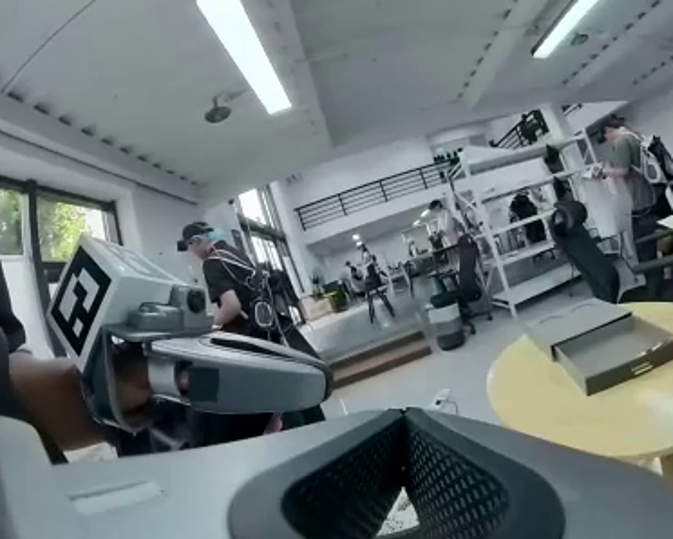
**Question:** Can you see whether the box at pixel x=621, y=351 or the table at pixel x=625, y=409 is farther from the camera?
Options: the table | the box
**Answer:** the box

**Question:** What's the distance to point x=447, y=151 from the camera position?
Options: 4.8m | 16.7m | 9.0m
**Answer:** 4.8m

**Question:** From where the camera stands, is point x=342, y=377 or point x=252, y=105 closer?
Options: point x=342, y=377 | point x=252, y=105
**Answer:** point x=252, y=105

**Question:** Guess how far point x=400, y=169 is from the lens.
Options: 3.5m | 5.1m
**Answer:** 5.1m

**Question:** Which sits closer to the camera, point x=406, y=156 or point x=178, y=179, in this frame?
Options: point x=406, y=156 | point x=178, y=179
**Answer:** point x=178, y=179

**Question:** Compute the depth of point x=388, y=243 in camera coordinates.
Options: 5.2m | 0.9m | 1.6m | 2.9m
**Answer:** 5.2m

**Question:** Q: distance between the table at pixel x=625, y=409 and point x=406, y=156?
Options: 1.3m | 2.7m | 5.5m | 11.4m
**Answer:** 5.5m

